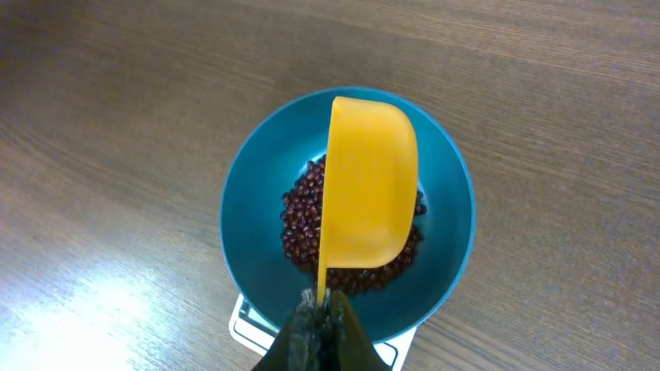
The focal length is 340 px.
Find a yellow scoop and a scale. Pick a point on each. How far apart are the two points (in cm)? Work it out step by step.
Yellow scoop: pixel (369, 187), depth ≈ 9.8 cm
Scale: pixel (253, 331), depth ≈ 30.1 cm
Offset in the image plane ≈ 15.4 cm
Depth offset = 30.1 - 9.8 = 20.3 cm
Distance = sqrt(offset in the image plane^2 + depth offset^2) = sqrt(15.4^2 + 20.3^2) = 25.5 cm
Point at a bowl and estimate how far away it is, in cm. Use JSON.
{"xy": [287, 140], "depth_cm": 26.3}
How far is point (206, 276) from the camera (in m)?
0.341
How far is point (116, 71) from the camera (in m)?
0.436
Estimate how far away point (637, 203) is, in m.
0.261
